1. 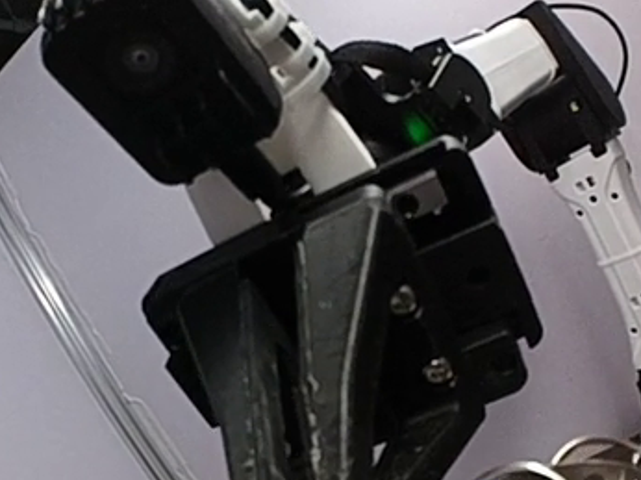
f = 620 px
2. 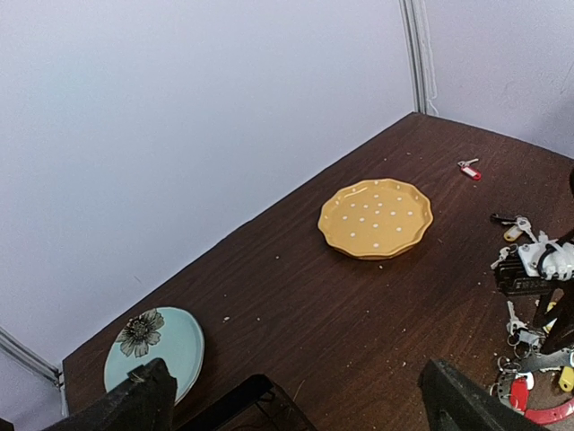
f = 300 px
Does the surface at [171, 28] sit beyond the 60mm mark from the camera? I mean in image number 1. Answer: Yes
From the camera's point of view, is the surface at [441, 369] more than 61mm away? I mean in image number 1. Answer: Yes
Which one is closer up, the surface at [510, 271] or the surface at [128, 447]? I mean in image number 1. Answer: That would be the surface at [510, 271].
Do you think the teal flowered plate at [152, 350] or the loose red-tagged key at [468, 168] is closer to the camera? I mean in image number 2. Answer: The teal flowered plate is closest.
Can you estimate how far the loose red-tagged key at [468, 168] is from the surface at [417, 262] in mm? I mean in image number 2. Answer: Around 277mm.
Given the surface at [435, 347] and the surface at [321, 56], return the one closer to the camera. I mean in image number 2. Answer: Should be the surface at [435, 347].
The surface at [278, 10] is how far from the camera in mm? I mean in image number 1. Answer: Around 146mm.
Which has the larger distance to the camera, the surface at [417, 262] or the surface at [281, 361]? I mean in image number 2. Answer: Farther: the surface at [417, 262]
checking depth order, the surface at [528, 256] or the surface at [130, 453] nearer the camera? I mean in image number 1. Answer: The closer one is the surface at [528, 256].
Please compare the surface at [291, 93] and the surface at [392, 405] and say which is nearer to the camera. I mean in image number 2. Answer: The closer one is the surface at [392, 405].
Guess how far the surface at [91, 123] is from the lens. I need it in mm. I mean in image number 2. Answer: That's 381mm.
